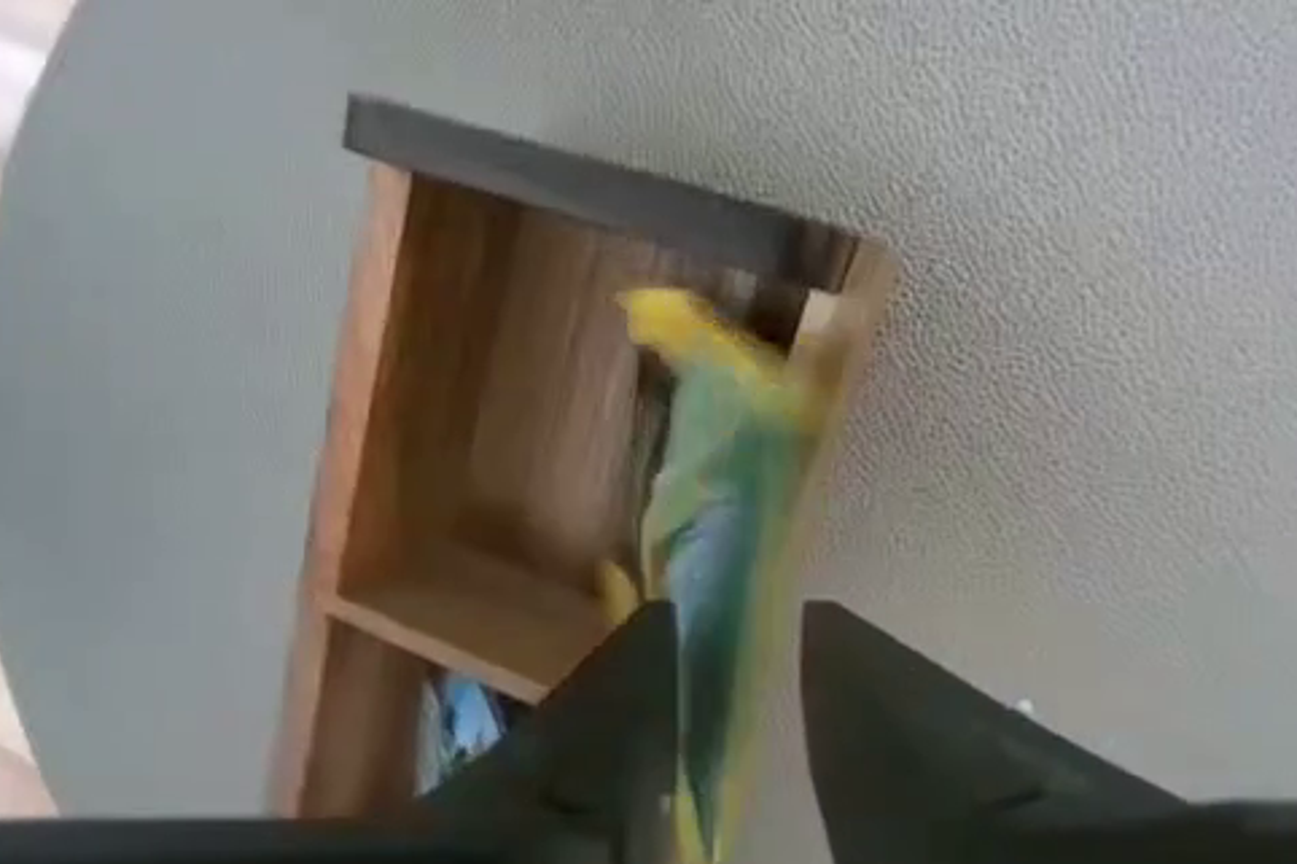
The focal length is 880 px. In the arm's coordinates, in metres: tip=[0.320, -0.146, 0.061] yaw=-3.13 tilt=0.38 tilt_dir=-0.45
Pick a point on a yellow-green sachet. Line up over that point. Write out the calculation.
Yellow-green sachet: pixel (725, 539)
Going straight down, the gripper lands at: (784, 585)
Error right in the picture: about -0.009 m
Error up in the picture: about 0.007 m
Picture right, in the arm's axes = (cos(yaw), sin(yaw)) = (cos(-3.13), sin(-3.13)) = (-1.000, -0.012)
Picture up, in the arm's axes = (-sin(yaw), cos(yaw)) = (0.012, -1.000)
Move = error right * picture right + error up * picture up = -0.009 * (-1.000, -0.012) + 0.007 * (0.012, -1.000) = (0.009, -0.007) m
New position = tip + move = (0.320, -0.146) + (0.009, -0.007) = (0.329, -0.153) m
Distance to move = sqrt(0.009^2 + (-0.007)^2) = 0.011 m
Lined up before the move (within 0.02 m)? 0.011 < 0.02, so yes
